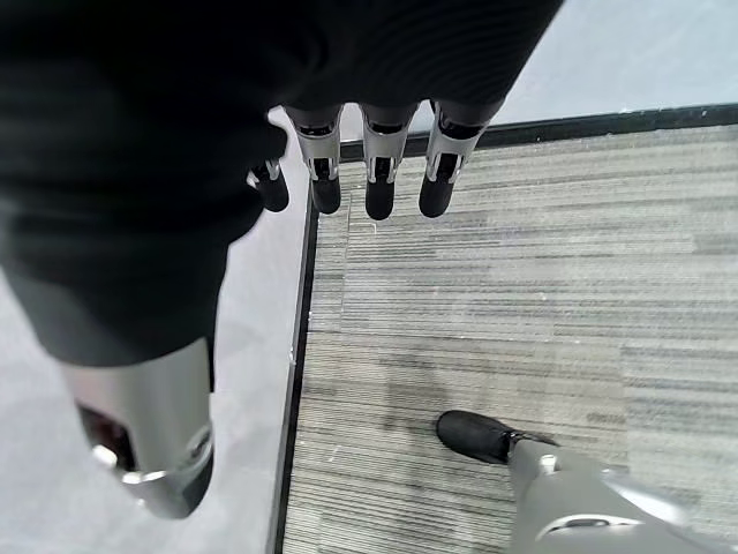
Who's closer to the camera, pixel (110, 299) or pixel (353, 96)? pixel (110, 299)
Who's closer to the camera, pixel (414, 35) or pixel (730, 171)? pixel (414, 35)
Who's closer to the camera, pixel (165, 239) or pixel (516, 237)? pixel (165, 239)
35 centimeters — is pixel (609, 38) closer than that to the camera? No.
